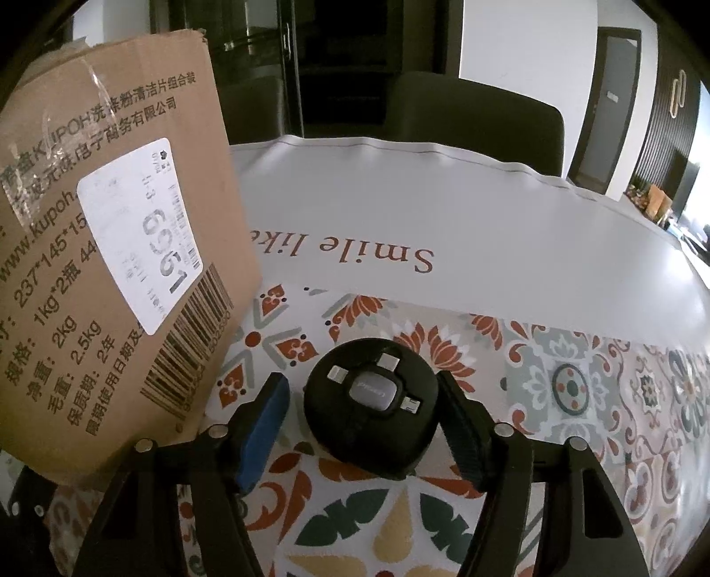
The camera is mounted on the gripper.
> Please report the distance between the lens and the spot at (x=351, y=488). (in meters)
0.094
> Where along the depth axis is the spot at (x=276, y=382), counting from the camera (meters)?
0.101
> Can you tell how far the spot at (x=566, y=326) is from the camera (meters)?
0.142
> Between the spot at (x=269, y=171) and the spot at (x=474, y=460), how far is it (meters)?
0.329
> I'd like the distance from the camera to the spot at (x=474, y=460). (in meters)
0.068
